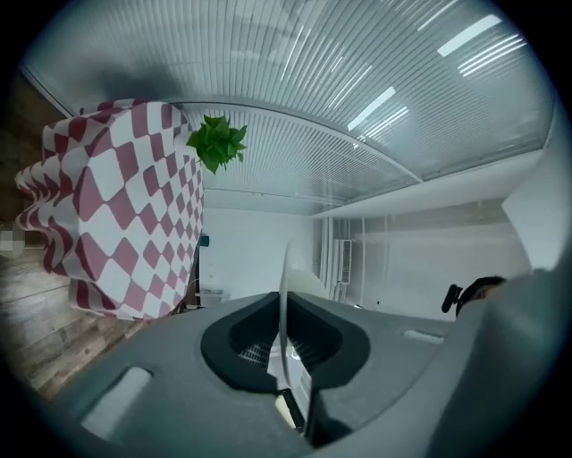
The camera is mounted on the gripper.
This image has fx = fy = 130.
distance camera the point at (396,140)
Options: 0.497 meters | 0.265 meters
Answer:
0.497 meters
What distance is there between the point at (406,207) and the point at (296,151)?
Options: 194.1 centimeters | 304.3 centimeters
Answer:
194.1 centimeters
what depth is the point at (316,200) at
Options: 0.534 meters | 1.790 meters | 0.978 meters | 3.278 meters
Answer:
1.790 meters
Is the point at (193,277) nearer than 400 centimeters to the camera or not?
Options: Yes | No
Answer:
Yes
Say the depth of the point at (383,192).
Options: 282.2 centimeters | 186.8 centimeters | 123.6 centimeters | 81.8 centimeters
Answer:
123.6 centimeters
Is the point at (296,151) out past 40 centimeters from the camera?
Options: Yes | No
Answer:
Yes
